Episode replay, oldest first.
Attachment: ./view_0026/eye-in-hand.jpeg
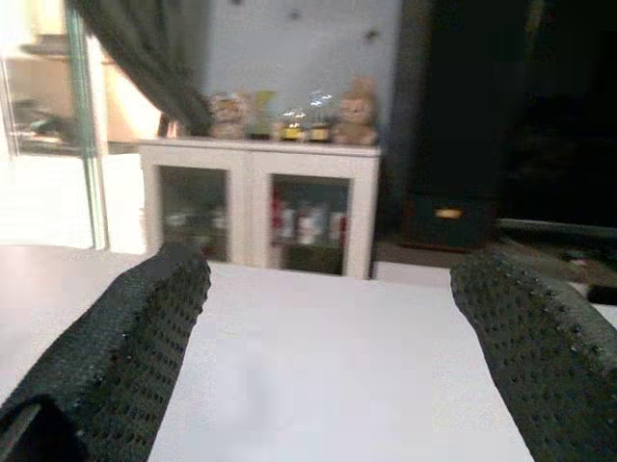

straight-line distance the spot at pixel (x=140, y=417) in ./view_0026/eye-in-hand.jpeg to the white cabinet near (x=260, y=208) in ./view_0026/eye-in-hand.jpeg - 102.9 cm
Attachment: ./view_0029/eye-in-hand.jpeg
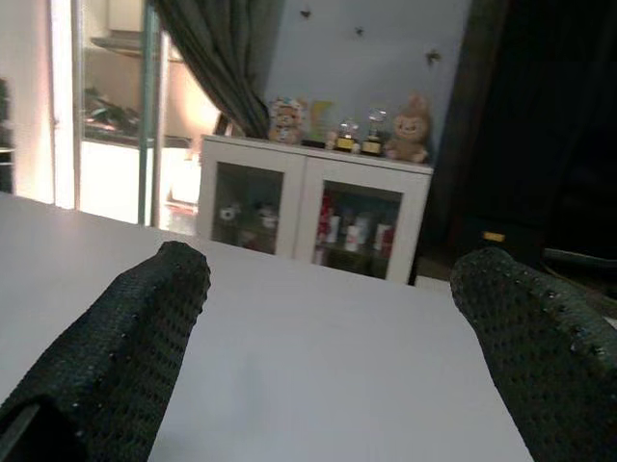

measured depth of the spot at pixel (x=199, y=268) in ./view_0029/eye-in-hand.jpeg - 9.9 cm
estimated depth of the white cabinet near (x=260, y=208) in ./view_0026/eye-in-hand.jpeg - 108.8 cm
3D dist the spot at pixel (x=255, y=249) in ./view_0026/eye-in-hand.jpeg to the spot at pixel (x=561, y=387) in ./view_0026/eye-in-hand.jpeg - 107.1 cm
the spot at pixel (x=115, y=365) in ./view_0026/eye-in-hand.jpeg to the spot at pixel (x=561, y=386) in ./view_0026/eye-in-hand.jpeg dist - 7.6 cm
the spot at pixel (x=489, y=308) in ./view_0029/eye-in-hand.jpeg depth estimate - 8.7 cm
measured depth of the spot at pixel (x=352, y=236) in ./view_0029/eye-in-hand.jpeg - 114.1 cm
